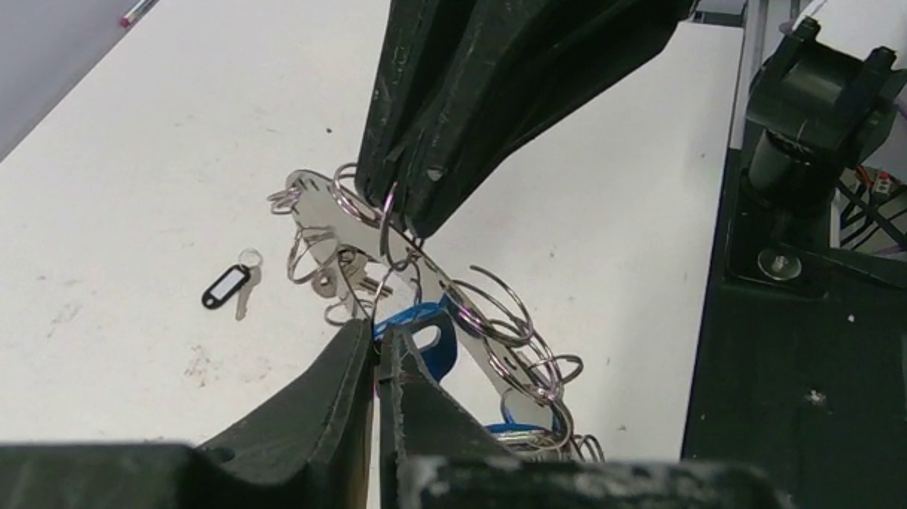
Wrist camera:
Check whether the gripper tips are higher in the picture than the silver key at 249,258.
no

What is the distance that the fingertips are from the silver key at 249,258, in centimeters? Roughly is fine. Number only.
43

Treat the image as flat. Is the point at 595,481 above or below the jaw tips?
below

